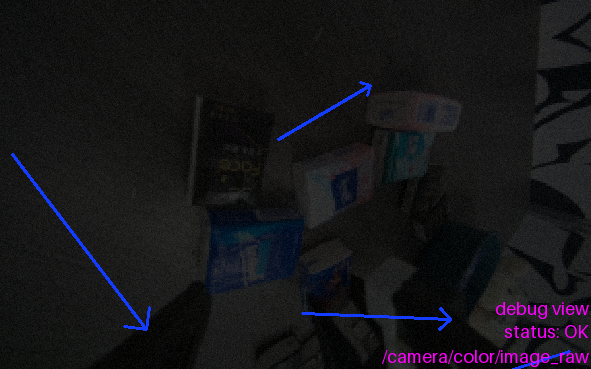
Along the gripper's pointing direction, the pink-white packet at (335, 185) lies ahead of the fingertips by 89 millimetres.
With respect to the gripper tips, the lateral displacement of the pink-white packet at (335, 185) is 30 millimetres to the right.
